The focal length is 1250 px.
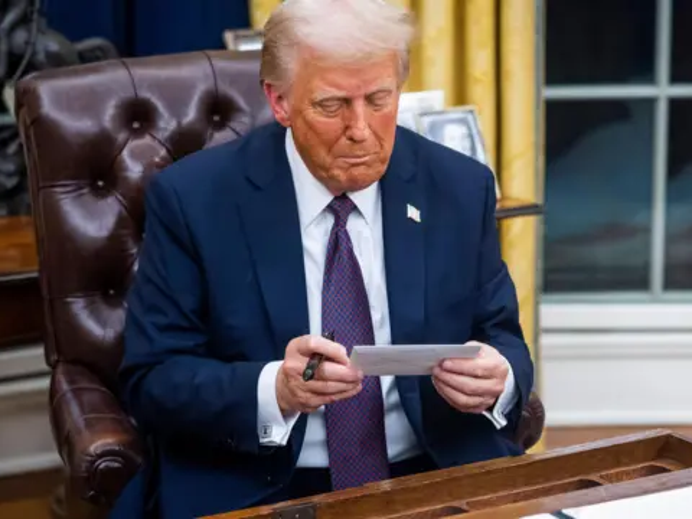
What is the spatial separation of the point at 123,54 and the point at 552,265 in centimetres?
154

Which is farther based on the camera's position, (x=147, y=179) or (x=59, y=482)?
(x=59, y=482)

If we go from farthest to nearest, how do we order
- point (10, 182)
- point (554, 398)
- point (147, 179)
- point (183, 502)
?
point (554, 398) → point (10, 182) → point (147, 179) → point (183, 502)

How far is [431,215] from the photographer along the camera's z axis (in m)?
1.94

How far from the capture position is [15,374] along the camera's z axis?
3.24 m

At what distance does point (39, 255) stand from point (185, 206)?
513 mm

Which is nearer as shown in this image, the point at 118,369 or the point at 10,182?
the point at 118,369

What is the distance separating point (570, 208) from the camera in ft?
13.1

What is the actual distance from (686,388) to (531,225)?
0.81 metres

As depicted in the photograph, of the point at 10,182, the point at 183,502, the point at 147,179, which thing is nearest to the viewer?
the point at 183,502

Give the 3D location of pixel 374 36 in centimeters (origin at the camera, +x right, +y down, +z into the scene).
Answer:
(4, -31, 175)

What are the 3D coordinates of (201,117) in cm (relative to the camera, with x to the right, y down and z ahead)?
(-27, -27, 236)

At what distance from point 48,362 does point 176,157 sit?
45 cm

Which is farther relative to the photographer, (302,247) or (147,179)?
(147,179)

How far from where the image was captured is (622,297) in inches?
147

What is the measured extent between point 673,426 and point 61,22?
2.07m

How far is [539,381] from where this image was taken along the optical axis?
134 inches

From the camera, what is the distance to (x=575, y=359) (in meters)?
3.68

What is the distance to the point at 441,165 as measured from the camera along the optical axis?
200 cm

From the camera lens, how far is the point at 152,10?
10.0ft

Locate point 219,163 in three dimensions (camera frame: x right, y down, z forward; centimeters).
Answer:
(-20, -15, 193)

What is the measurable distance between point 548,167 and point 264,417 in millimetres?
2373

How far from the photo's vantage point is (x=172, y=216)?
188cm
